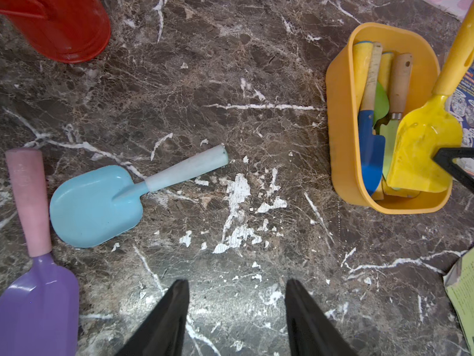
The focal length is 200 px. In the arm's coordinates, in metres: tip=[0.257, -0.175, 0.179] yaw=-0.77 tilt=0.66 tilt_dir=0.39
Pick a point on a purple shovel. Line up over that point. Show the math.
Purple shovel: pixel (34, 328)
Where the gripper would land: (197, 237)
Gap right in the image: about -0.156 m
Gap up in the image: about -0.073 m
Image right, in the arm's axes = (cos(yaw), sin(yaw)) = (cos(-0.77), sin(-0.77)) = (0.718, -0.696)
Image up, in the arm's axes = (-sin(yaw), cos(yaw)) = (0.696, 0.718)
Move = gap right * image right + gap up * image up = -0.156 * (0.718, -0.696) + (-0.073) * (0.696, 0.718) = (-0.163, 0.056) m
Target = tip + move = (0.257, -0.175) + (-0.163, 0.056) = (0.094, -0.119) m
Length of the move = sqrt((-0.163)^2 + 0.056^2) = 0.172 m
Lined up already (within 0.02 m)? 0.172 >= 0.02, so no
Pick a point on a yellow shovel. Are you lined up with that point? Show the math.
Yellow shovel: pixel (430, 130)
Where the gripper would land: (197, 237)
Gap right in the image: about 0.246 m
Gap up in the image: about 0.116 m
Image right, in the arm's axes = (cos(yaw), sin(yaw)) = (cos(-0.77), sin(-0.77)) = (0.718, -0.696)
Image up, in the arm's axes = (-sin(yaw), cos(yaw)) = (0.696, 0.718)
Move = gap right * image right + gap up * image up = 0.246 * (0.718, -0.696) + 0.116 * (0.696, 0.718) = (0.257, -0.088) m
Target = tip + move = (0.257, -0.175) + (0.257, -0.088) = (0.514, -0.263) m
Length of the move = sqrt(0.257^2 + (-0.088)^2) = 0.272 m
Lined up (within 0.02 m)? 0.272 >= 0.02, so no
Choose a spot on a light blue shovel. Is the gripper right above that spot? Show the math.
Light blue shovel: pixel (96, 206)
Where the gripper would land: (197, 237)
Gap right in the image: about -0.113 m
Gap up in the image: about 0.036 m
Image right, in the arm's axes = (cos(yaw), sin(yaw)) = (cos(-0.77), sin(-0.77)) = (0.718, -0.696)
Image up, in the arm's axes = (-sin(yaw), cos(yaw)) = (0.696, 0.718)
Move = gap right * image right + gap up * image up = -0.113 * (0.718, -0.696) + 0.036 * (0.696, 0.718) = (-0.056, 0.104) m
Target = tip + move = (0.257, -0.175) + (-0.056, 0.104) = (0.201, -0.071) m
Length of the move = sqrt((-0.056)^2 + 0.104^2) = 0.118 m
Lined up (within 0.02 m)? 0.118 >= 0.02, so no
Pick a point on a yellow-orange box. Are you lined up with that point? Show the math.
Yellow-orange box: pixel (402, 41)
Where the gripper would land: (197, 237)
Gap right in the image: about 0.287 m
Gap up in the image: about 0.263 m
Image right, in the arm's axes = (cos(yaw), sin(yaw)) = (cos(-0.77), sin(-0.77)) = (0.718, -0.696)
Image up, in the arm's axes = (-sin(yaw), cos(yaw)) = (0.696, 0.718)
Move = gap right * image right + gap up * image up = 0.287 * (0.718, -0.696) + 0.263 * (0.696, 0.718) = (0.389, -0.011) m
Target = tip + move = (0.257, -0.175) + (0.389, -0.011) = (0.646, -0.186) m
Length of the move = sqrt(0.389^2 + (-0.011)^2) = 0.389 m
Lined up (within 0.02 m)? 0.389 >= 0.02, so no
